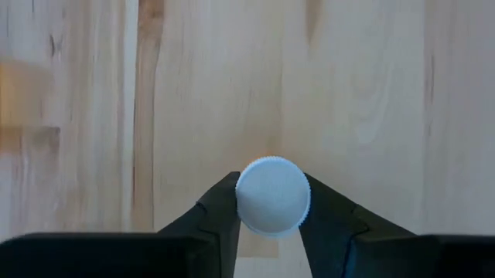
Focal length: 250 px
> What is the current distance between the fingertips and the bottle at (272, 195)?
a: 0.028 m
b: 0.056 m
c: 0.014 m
a
